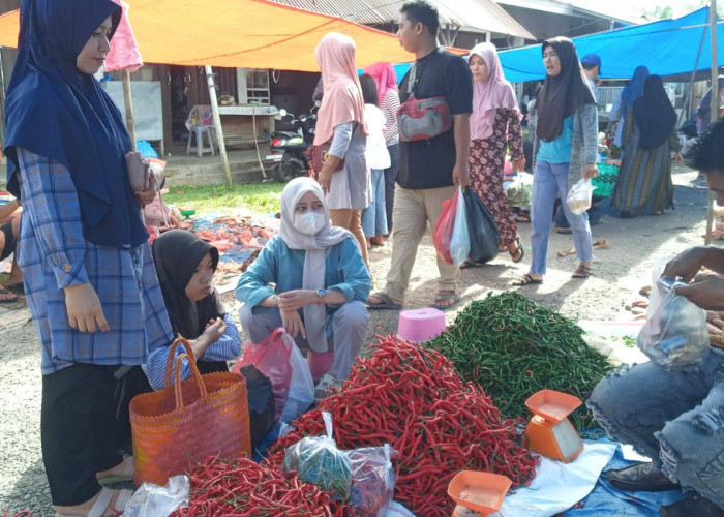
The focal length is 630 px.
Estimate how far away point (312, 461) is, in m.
2.230
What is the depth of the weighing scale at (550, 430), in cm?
276.4
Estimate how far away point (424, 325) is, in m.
3.908
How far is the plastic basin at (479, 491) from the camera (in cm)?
220.9
